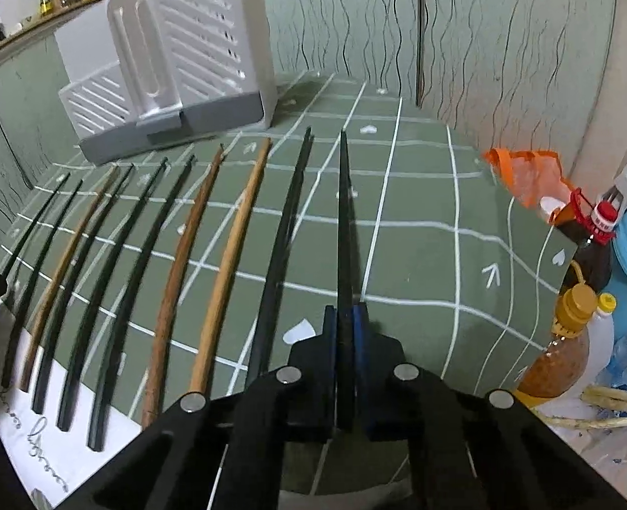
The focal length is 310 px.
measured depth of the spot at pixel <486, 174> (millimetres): 191
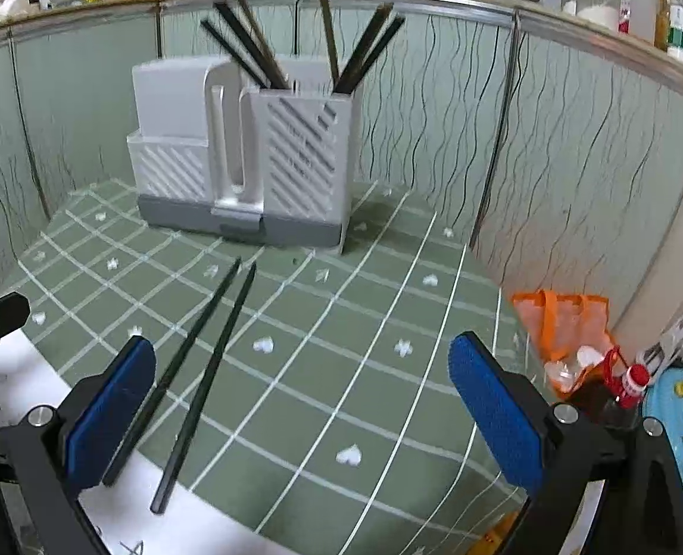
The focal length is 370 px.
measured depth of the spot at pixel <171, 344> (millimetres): 266
